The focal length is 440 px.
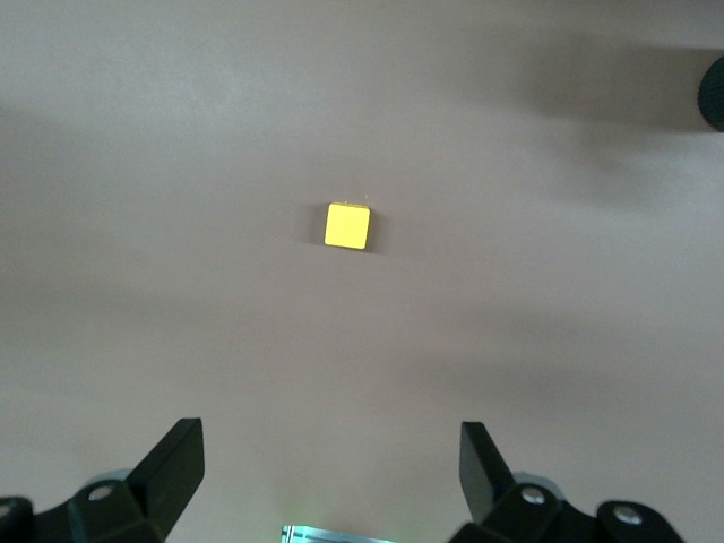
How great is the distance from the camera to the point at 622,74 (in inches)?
20.83

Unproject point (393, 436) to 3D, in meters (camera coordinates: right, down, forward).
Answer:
(0.041, 0.238, 0.639)

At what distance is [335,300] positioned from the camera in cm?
60.1

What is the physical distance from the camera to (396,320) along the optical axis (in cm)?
60.4

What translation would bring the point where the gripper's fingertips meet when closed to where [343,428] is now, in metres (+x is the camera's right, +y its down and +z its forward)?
(-0.021, 0.167, 0.476)

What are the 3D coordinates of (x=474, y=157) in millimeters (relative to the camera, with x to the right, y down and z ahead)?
(139, -147, 556)

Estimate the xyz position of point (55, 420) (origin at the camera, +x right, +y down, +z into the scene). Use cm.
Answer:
(-46.6, 22.2, 65.3)

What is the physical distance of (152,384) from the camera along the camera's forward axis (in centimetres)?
63.5

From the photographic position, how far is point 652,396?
61.3 cm

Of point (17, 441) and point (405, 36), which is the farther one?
point (17, 441)

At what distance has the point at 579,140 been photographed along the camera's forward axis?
547 millimetres

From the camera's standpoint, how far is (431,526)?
66.9cm

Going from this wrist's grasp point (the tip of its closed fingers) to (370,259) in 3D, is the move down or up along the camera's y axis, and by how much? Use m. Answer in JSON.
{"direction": "up", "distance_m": 0.078}

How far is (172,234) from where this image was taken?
589mm

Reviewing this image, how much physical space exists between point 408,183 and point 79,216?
44.6 cm

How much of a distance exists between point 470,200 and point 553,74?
18.1cm

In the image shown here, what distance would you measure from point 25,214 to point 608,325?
0.809 metres

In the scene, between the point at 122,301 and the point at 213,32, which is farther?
the point at 122,301

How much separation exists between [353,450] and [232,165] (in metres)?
0.439

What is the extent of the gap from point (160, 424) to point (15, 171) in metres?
0.403

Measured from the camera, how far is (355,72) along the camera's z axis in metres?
0.540

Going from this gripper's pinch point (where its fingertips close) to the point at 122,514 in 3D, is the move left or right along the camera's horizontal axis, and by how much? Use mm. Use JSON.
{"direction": "left", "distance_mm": 46}

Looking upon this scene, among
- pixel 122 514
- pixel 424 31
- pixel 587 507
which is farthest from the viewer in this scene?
pixel 587 507

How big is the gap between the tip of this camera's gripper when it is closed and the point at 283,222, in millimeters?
447

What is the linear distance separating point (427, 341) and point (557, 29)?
42.2 centimetres

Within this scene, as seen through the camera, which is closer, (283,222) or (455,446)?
(283,222)

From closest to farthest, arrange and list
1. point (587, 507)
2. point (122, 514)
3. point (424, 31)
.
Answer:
point (122, 514)
point (424, 31)
point (587, 507)
